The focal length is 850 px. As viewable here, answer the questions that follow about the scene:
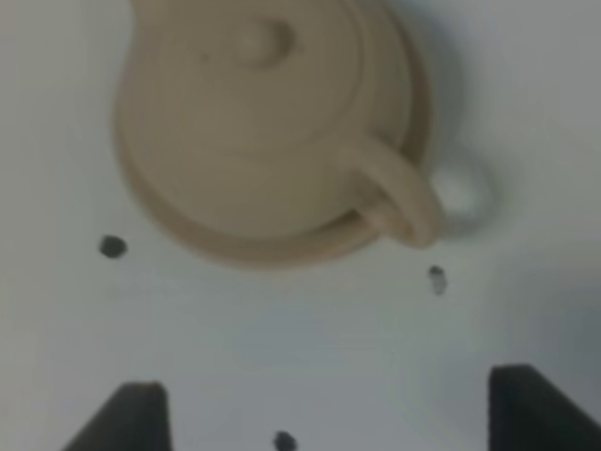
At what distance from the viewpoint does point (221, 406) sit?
27.6 centimetres

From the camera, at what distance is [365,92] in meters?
0.23

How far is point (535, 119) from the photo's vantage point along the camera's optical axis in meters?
0.29

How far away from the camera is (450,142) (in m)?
0.29

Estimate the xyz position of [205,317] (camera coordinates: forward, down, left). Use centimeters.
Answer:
(28.2, 3.0, 3.1)

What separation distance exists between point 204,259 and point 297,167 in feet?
0.23

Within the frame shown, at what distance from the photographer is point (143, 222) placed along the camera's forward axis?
0.29 metres

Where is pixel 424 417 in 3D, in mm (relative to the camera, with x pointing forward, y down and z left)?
(274, 61, -39)

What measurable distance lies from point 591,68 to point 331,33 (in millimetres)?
112

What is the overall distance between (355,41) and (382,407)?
0.382 feet

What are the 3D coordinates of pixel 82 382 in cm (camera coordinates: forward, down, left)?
(27.9, 5.1, 7.1)

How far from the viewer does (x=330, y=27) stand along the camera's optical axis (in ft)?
0.76

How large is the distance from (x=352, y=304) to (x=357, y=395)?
0.03 m

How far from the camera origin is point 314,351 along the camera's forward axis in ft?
0.91

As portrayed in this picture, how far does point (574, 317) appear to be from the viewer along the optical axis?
0.915ft

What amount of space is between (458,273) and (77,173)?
0.441 ft

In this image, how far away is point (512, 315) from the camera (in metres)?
0.28

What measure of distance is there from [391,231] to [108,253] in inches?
3.79
